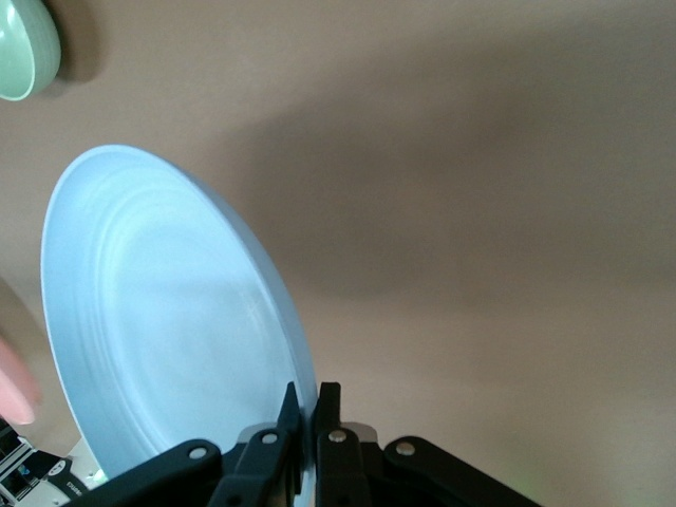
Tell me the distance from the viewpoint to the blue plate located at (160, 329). 0.216 metres
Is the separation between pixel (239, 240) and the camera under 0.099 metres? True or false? false
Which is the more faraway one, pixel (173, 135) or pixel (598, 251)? pixel (173, 135)
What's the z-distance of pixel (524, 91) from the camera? 0.303 metres
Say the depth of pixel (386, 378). 0.510 metres
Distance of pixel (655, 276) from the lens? 0.328 metres
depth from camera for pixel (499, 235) 0.364 metres
